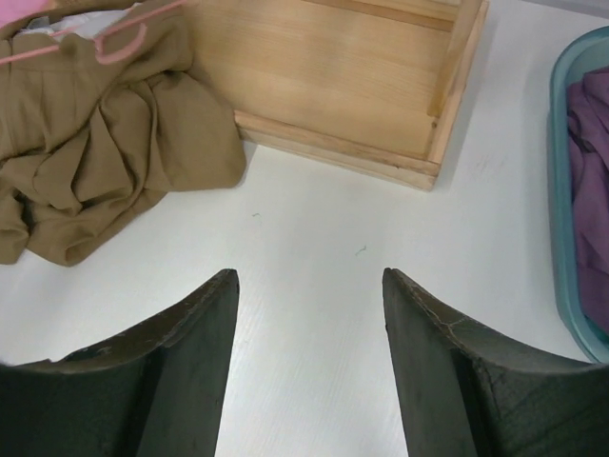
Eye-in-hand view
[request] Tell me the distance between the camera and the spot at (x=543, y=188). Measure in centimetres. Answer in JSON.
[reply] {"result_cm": 47.4}
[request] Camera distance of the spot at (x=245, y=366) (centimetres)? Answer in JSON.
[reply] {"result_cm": 46.9}
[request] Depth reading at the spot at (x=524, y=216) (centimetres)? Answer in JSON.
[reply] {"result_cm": 46.9}
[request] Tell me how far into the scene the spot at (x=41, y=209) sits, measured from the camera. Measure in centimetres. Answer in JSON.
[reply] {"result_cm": 52.0}
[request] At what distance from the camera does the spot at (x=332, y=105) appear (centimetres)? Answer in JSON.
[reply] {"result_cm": 52.7}
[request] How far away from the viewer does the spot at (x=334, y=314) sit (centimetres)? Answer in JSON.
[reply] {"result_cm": 47.0}
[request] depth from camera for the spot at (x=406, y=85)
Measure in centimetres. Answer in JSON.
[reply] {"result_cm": 52.2}
